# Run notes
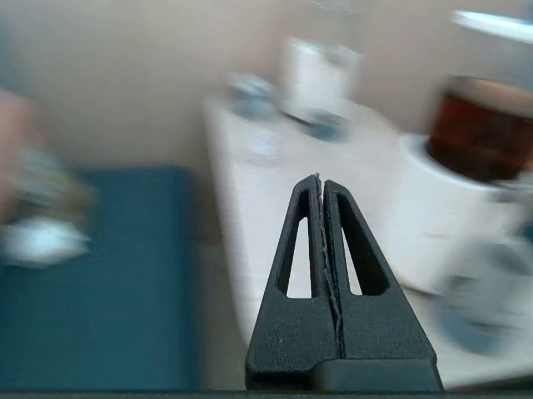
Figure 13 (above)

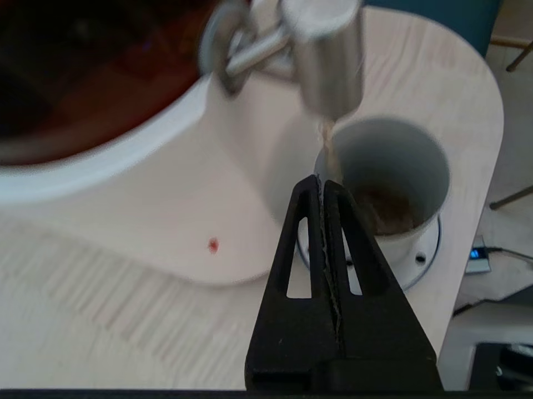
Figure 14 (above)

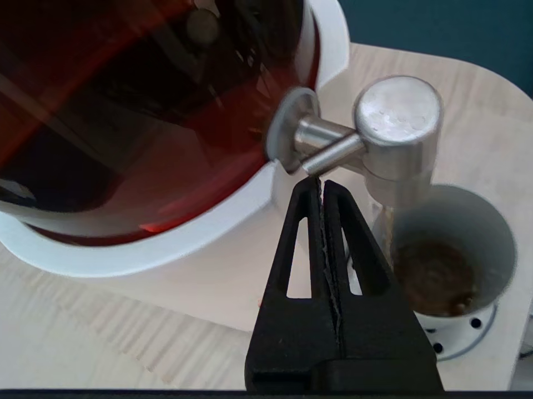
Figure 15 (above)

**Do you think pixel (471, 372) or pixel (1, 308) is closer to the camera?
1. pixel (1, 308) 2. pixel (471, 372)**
2

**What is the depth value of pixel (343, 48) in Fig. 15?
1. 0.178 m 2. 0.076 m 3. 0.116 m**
1

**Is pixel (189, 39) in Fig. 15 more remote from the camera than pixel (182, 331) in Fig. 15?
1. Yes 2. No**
2

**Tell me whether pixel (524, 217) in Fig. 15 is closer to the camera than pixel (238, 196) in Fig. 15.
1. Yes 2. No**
2

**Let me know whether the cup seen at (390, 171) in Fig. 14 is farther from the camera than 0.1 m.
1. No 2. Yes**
2

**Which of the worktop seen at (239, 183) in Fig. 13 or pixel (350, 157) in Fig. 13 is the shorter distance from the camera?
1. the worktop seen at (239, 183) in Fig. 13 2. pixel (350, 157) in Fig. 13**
1

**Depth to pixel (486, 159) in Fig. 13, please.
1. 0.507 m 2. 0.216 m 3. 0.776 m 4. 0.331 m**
1

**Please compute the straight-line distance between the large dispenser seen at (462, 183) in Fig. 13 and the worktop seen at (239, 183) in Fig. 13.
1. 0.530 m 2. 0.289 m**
1

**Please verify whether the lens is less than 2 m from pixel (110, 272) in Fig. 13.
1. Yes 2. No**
1

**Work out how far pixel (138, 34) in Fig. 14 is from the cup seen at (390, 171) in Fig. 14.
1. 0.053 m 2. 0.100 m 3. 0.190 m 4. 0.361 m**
3

